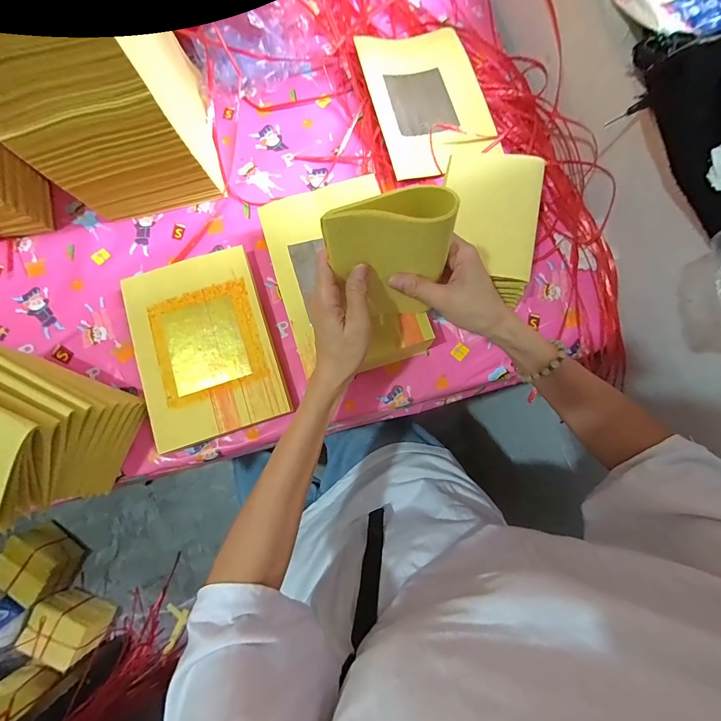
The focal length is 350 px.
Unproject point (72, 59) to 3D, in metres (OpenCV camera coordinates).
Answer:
(-0.250, -0.261, 0.301)

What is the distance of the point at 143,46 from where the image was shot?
1.373 ft

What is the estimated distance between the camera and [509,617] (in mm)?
233

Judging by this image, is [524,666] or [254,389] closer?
[524,666]

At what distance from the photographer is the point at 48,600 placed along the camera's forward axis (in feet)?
3.16

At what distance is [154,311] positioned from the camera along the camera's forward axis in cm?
43.9

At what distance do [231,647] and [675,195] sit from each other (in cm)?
57.6

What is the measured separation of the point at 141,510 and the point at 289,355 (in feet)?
3.37

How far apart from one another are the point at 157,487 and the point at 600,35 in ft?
4.64

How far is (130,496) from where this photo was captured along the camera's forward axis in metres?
1.12

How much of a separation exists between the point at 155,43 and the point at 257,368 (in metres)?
0.43

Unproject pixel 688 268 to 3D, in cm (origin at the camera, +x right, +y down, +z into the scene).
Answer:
(34.6, -9.7, 36.7)

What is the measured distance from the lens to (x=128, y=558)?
1.10m

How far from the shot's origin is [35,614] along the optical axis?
3.126 feet

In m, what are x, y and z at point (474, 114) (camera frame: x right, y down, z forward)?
(0.165, -0.354, 0.501)

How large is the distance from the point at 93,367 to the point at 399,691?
0.48 metres

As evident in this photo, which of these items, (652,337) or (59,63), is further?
(652,337)

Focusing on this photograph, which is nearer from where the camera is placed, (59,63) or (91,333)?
(59,63)

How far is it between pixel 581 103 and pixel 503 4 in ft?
0.82

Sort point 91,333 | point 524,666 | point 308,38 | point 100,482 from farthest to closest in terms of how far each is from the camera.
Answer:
point 308,38 > point 91,333 > point 100,482 > point 524,666

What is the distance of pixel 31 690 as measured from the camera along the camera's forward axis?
908mm

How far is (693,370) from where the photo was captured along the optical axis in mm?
384

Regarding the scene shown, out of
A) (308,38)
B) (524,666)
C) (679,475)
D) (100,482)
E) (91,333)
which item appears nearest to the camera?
(524,666)
